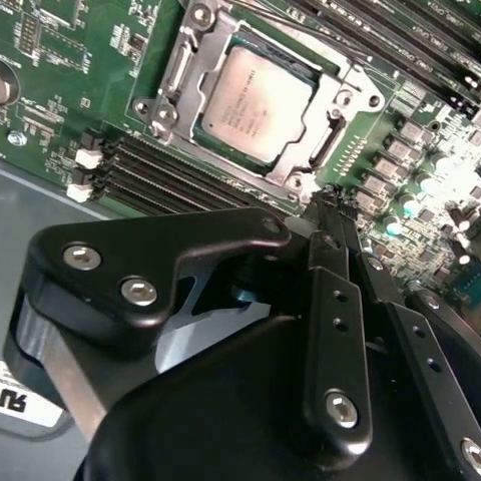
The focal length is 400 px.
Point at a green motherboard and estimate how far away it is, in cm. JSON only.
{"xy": [448, 87], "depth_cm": 17.5}
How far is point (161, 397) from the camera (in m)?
0.060
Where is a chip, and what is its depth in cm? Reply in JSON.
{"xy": [257, 105], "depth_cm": 17.9}
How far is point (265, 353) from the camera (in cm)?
7.7
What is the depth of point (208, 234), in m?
0.095
